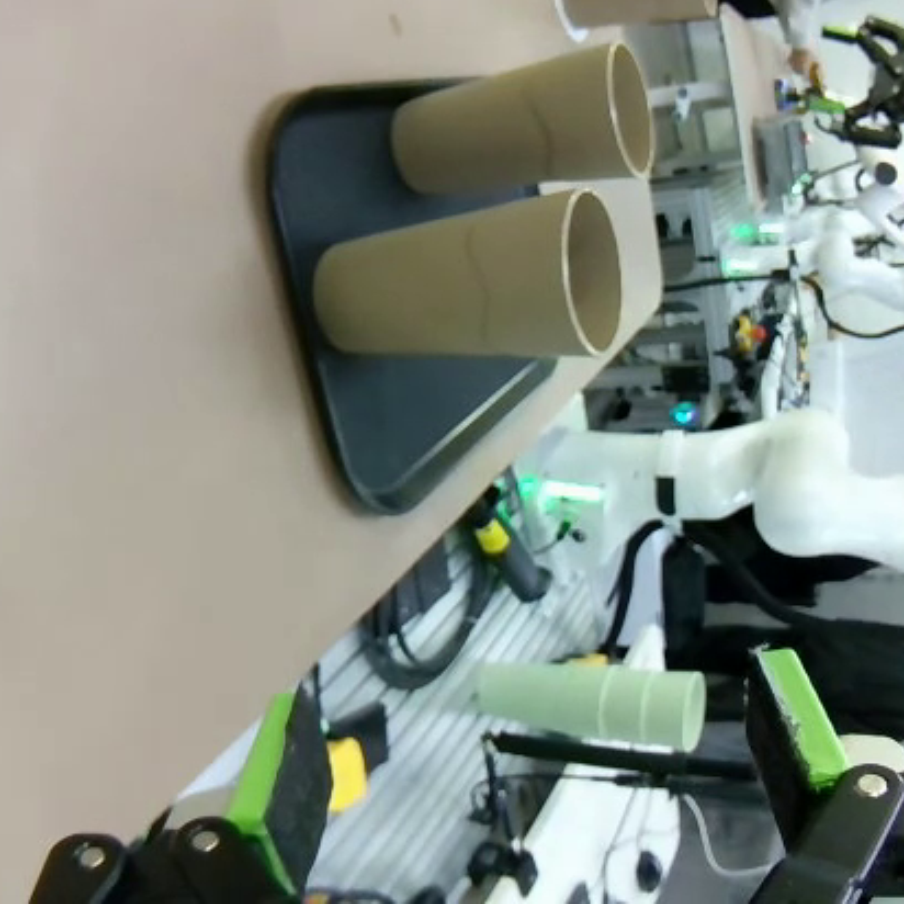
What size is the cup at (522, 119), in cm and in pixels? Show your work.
Physical size ≈ 16.8 cm
Opposite edges: (392, 131), (648, 108)
Apparent size = √((648 - 392)² + (131 - 108)²) = 257 px
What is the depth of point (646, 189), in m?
1.045
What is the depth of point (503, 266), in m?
0.373
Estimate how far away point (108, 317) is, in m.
0.318
